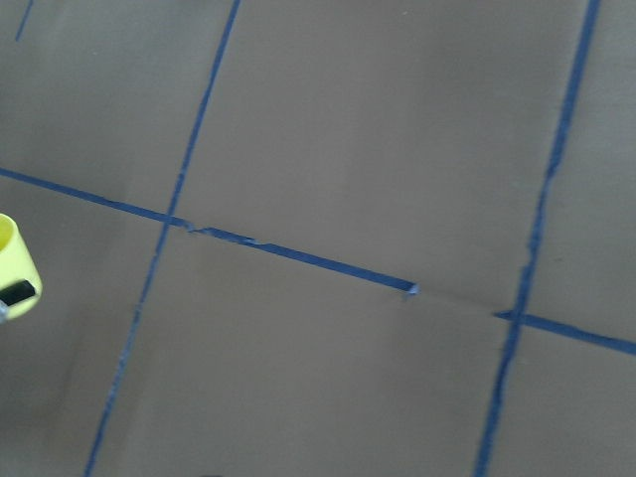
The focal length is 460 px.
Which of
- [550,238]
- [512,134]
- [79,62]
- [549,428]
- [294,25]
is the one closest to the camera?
[549,428]

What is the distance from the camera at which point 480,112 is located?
1.456 feet

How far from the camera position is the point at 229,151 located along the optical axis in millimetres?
539

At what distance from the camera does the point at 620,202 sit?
0.387 meters

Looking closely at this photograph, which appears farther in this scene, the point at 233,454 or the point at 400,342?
the point at 233,454

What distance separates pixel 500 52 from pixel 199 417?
48.2 cm

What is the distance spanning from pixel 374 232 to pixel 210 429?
26.7 centimetres

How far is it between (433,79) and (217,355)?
36.7cm

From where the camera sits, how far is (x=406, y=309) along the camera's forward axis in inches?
17.02

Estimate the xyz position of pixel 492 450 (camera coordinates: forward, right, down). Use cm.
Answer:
(38.5, 14.5, 17.9)

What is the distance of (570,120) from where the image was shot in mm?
414

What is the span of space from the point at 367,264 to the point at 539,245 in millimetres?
156

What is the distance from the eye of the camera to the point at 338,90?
1.652ft

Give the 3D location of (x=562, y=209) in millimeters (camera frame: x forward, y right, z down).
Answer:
(402, 213, -24)

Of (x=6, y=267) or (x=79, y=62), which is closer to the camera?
(x=6, y=267)

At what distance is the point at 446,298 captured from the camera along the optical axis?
1.383ft

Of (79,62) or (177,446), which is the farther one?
(79,62)

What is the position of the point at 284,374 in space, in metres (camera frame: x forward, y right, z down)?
(0.462, -0.035, 0.138)

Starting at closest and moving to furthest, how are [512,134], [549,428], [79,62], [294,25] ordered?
[549,428] < [512,134] < [294,25] < [79,62]

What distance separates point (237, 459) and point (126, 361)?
17.6cm

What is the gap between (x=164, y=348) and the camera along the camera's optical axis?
1.699 feet

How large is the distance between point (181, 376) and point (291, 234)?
19.8 cm

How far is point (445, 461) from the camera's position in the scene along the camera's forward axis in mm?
396
